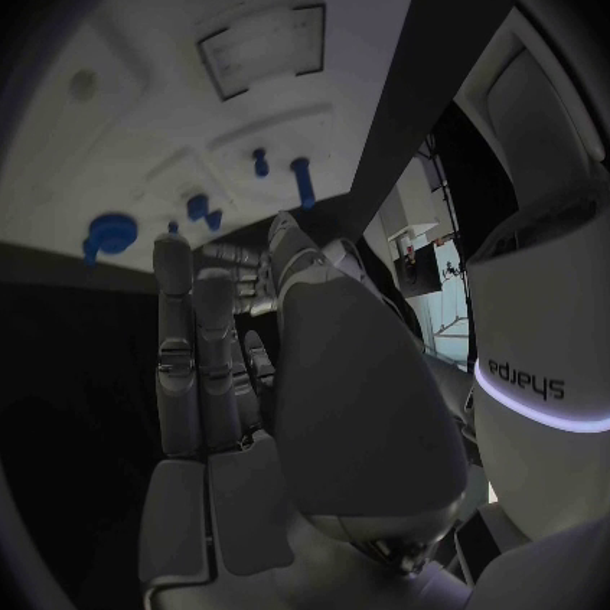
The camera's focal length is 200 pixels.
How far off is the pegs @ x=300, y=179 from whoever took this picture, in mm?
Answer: 188 mm
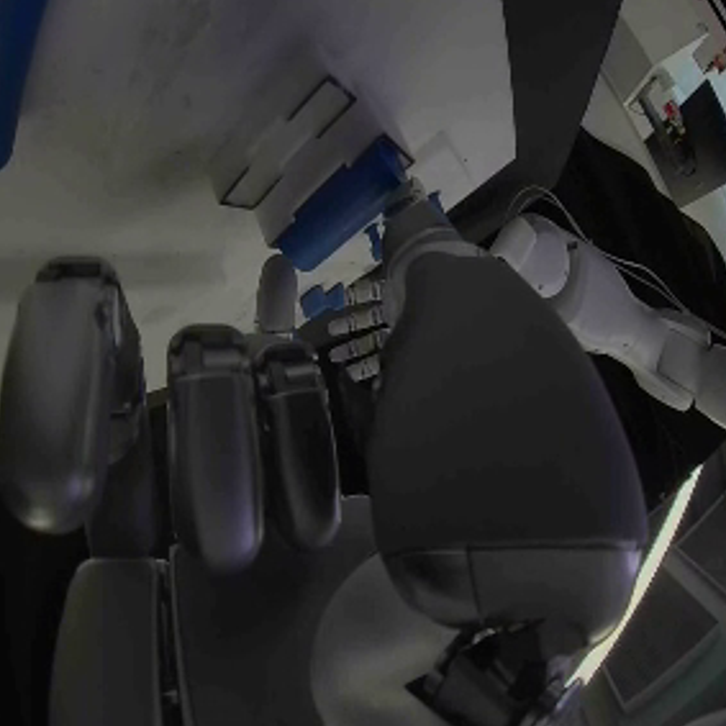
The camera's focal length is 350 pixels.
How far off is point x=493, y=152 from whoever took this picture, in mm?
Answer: 252 mm
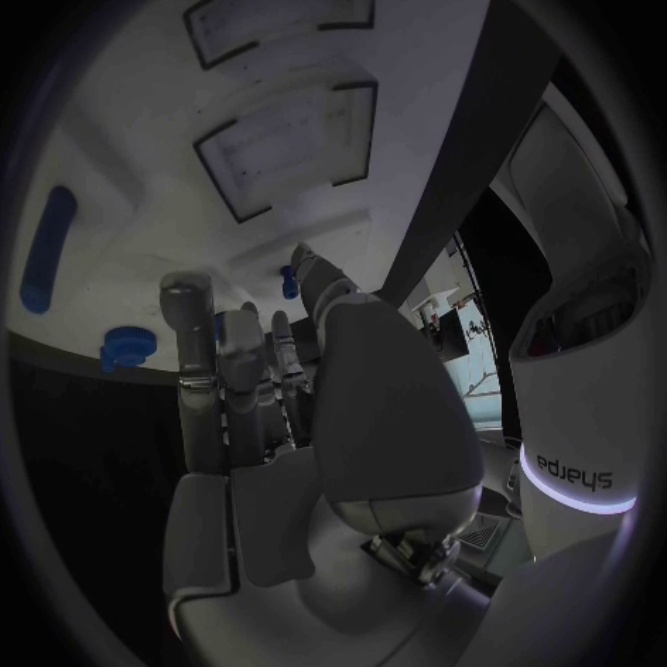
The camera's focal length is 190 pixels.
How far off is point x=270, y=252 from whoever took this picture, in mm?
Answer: 126 mm
